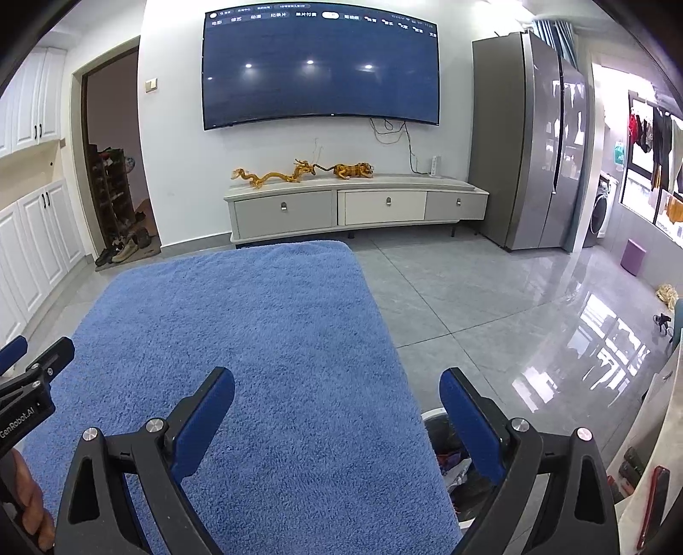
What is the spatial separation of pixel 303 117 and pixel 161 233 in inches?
48.50

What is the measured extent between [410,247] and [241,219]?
1.055 meters

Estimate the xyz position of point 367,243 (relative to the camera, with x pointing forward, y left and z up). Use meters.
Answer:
(1.668, -0.198, 0.347)

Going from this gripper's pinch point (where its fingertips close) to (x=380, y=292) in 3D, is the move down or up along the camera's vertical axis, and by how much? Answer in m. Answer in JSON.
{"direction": "up", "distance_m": 0.062}

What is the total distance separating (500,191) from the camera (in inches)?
60.69

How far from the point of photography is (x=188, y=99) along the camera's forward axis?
3.468ft

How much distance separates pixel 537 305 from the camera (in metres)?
1.139

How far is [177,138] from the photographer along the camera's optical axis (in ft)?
3.894

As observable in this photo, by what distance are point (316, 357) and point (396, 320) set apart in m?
0.812

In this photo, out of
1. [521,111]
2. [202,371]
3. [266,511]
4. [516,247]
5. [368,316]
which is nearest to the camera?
[266,511]

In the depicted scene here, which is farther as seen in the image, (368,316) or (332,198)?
(332,198)

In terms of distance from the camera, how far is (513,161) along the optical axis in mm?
1336

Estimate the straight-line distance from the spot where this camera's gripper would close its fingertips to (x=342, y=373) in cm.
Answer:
16.5

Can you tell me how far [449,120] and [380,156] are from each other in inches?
26.46

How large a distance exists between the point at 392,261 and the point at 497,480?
4.873 feet

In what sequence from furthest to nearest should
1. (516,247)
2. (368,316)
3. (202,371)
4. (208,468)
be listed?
(516,247) > (368,316) > (202,371) > (208,468)

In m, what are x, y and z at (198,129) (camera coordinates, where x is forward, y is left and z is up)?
(1.199, 0.853, 1.035)

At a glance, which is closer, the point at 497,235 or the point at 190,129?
the point at 190,129

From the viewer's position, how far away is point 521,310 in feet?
3.623

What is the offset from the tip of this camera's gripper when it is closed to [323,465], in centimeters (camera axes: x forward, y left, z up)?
(7.1, 1.3, -11.4)

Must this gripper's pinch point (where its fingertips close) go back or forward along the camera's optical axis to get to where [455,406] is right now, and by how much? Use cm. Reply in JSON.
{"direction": "back", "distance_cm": 3.6}

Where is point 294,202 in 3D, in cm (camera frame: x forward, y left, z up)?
(139.4, 23.8, 53.6)

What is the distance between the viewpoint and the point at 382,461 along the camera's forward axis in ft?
0.665

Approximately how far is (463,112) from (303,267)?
2.019 metres

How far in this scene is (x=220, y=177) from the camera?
142.5 cm

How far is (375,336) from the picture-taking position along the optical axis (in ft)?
1.097

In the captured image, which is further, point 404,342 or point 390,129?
point 390,129
